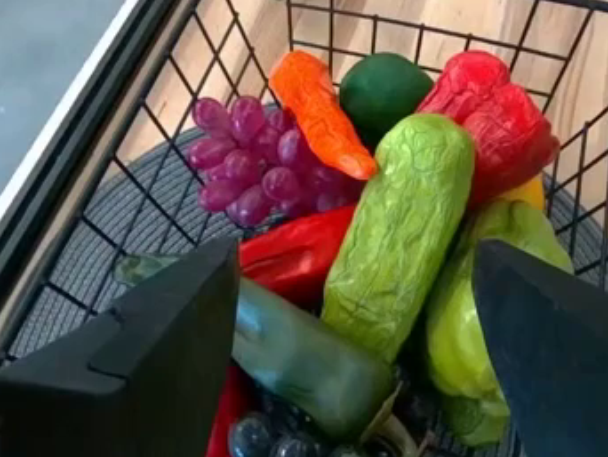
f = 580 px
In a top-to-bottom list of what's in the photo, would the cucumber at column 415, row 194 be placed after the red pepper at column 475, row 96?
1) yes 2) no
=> 1
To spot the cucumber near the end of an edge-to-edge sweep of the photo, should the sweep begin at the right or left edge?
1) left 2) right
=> 1
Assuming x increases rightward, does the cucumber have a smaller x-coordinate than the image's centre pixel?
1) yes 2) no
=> 2
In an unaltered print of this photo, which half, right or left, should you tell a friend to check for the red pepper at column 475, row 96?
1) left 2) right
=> 2
